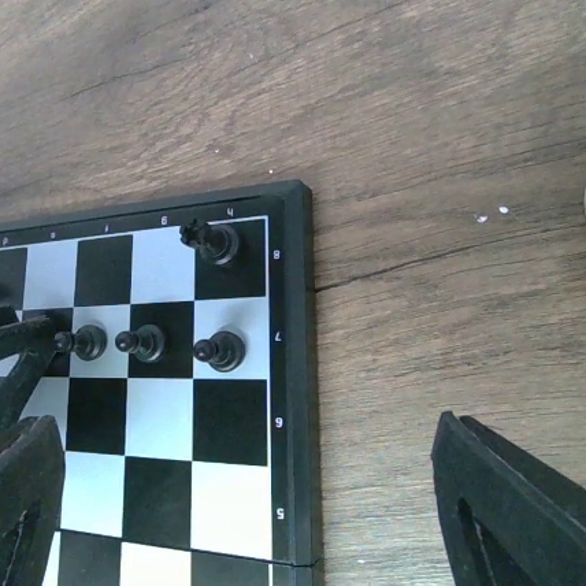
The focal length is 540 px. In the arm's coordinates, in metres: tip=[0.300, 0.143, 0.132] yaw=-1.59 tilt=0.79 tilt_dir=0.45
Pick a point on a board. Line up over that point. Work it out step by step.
Board: at (193, 462)
Going straight down, the gripper lands at: (378, 419)
Gap right in the image ≈ -0.069 m
Gap up in the image ≈ -0.017 m
Image right, in the arm's axes = (cos(yaw), sin(yaw)) = (cos(-1.59), sin(-1.59)) = (-0.019, -1.000)
Image up, in the arm's axes = (-sin(yaw), cos(yaw)) = (1.000, -0.019)
Move = gap right · image right + gap up · image up = -0.069 · (-0.019, -1.000) + (-0.017) · (1.000, -0.019) = (-0.016, 0.069) m
Target = tip + move = (0.300, 0.143) + (-0.016, 0.069) = (0.284, 0.212) m
Length of the move = √((-0.016)² + 0.069²) = 0.071 m
Lined up already (within 0.02 m)? 0.071 ≥ 0.02, so no
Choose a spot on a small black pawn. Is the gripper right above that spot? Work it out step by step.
Small black pawn: at (221, 352)
Going straight down, the gripper lands at: (378, 419)
Gap right in the image ≈ -0.050 m
Gap up in the image ≈ 0.024 m
Image right, in the arm's axes = (cos(yaw), sin(yaw)) = (cos(-1.59), sin(-1.59)) = (-0.019, -1.000)
Image up, in the arm's axes = (-sin(yaw), cos(yaw)) = (1.000, -0.019)
Move = gap right · image right + gap up · image up = -0.050 · (-0.019, -1.000) + 0.024 · (1.000, -0.019) = (0.025, 0.050) m
Target = tip + move = (0.300, 0.143) + (0.025, 0.050) = (0.325, 0.193) m
Length of the move = √(0.025² + 0.050²) = 0.056 m
Lined up (within 0.02 m)? 0.056 ≥ 0.02, so no
